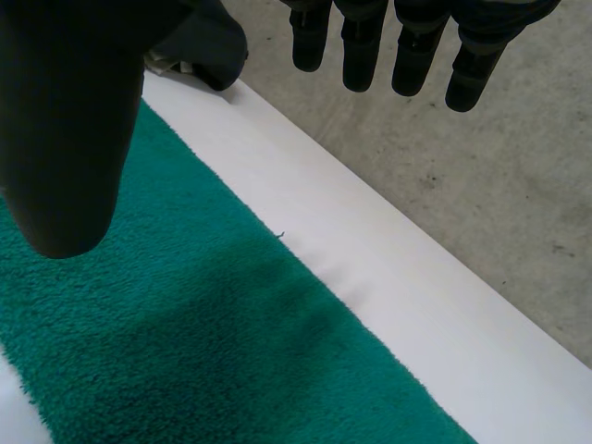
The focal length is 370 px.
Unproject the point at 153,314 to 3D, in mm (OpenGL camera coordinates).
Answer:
(-70, -48, -182)

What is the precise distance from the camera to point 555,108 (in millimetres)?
493

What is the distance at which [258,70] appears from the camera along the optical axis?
29.25 inches

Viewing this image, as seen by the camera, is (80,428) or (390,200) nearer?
(80,428)

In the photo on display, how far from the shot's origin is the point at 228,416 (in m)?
0.162

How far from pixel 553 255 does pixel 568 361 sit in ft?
0.471

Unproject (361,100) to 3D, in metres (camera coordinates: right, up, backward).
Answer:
(0.120, 0.208, -0.637)

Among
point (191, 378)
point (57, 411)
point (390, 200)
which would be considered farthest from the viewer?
point (390, 200)

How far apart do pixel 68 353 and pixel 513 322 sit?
52.6cm

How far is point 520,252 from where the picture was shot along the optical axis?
541mm

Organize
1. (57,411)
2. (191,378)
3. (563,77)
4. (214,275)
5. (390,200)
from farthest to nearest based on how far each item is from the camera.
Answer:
(390,200) > (563,77) > (214,275) > (191,378) > (57,411)

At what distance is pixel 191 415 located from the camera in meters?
0.153

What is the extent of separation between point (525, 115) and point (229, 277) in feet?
1.640

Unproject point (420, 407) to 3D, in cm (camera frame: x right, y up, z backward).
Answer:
(8.4, -12.4, -23.7)

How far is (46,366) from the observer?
14.0 cm

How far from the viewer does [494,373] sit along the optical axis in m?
0.344

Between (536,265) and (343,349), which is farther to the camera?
(536,265)

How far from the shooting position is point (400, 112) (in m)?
0.604

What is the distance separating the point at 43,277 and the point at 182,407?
86 mm

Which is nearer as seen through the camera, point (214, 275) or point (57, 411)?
point (57, 411)

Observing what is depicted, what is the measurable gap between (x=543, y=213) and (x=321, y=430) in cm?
49.6

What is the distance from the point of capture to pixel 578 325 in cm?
51.5

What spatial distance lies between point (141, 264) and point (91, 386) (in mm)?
72
